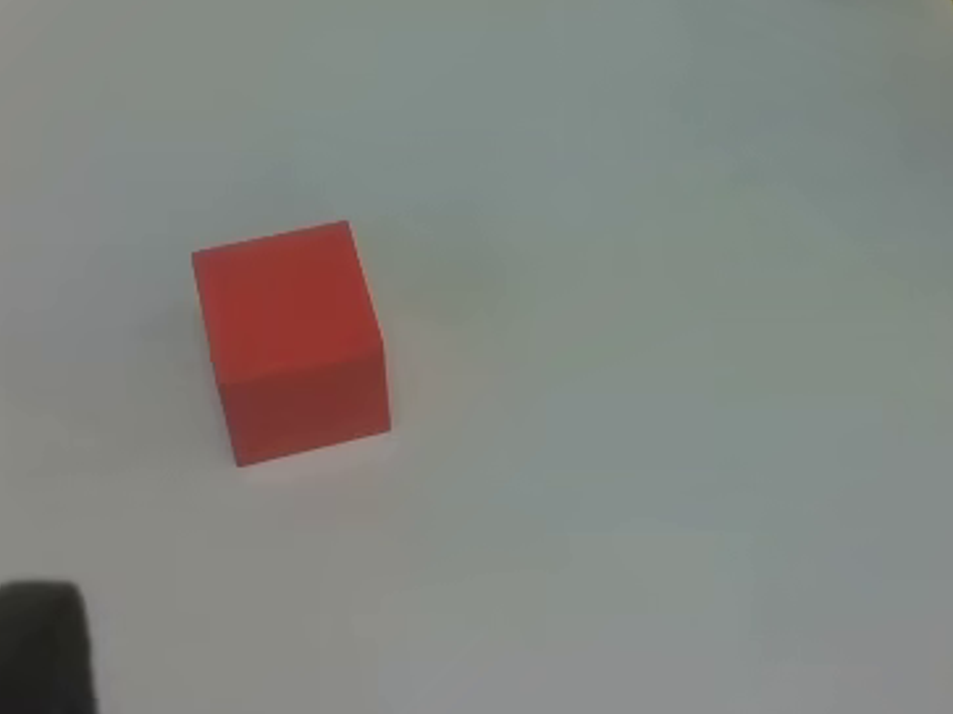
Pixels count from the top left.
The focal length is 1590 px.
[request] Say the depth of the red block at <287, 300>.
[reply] approx. 0.386 m
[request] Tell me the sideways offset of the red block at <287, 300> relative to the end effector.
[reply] left by 0.068 m
